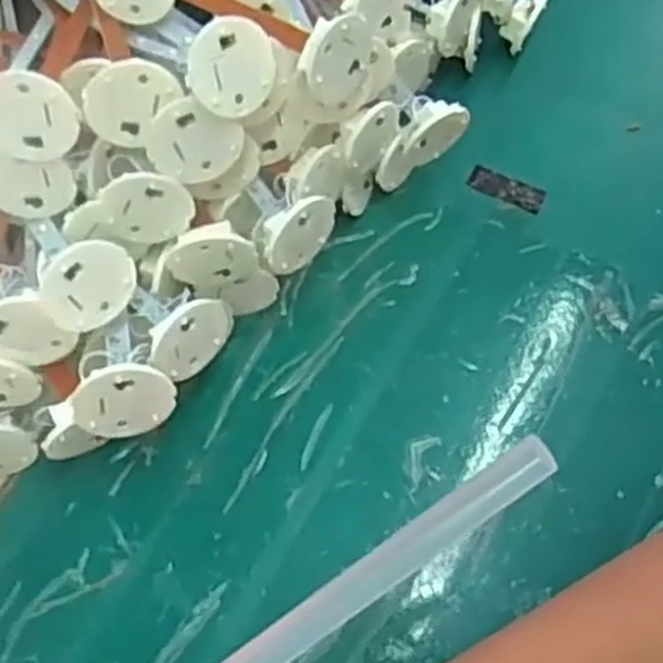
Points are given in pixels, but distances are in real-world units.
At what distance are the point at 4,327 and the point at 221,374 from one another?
0.347 feet

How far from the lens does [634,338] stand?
0.427 m

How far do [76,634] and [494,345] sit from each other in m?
0.223

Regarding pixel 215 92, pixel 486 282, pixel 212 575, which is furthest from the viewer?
pixel 486 282

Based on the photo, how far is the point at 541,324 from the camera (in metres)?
0.431

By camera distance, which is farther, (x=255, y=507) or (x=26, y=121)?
(x=255, y=507)

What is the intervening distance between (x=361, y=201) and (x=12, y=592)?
0.779 ft

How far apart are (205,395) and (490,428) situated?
0.446 feet

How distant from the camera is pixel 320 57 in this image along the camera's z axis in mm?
351

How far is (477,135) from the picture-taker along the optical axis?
481 millimetres

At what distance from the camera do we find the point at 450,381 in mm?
424

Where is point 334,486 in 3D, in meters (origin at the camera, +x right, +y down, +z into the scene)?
(0.002, 0.070, 0.408)

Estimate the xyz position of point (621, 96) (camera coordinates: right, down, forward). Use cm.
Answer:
(17.2, -13.9, 49.5)

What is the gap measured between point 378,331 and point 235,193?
98 millimetres

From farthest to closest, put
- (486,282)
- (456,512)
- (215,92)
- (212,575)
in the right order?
1. (486,282)
2. (212,575)
3. (215,92)
4. (456,512)

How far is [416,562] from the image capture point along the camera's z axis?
232 mm

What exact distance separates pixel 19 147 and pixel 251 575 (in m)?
0.206

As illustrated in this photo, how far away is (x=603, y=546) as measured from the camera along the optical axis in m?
0.392

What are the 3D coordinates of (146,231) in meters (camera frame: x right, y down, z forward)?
(-0.079, -0.044, 0.384)

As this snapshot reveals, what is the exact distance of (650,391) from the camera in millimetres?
417

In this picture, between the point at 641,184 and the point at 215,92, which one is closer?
the point at 215,92

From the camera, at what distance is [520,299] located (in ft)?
1.437
